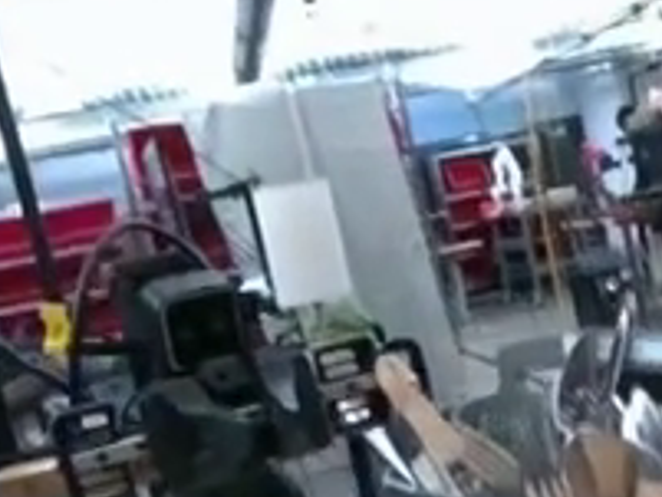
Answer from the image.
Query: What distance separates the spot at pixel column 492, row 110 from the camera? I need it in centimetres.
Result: About 525.9 centimetres.
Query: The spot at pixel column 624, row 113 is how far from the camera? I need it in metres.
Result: 5.180 metres, roughly.
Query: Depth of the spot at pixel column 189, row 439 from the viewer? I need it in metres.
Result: Its depth is about 0.590 metres.
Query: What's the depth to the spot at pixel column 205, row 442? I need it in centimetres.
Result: The camera is 58.2 centimetres from the spot at pixel column 205, row 442.
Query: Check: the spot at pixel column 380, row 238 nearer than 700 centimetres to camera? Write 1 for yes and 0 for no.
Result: 1
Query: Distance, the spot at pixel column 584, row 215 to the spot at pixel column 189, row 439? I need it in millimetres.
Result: Roughly 4734 millimetres in a straight line.
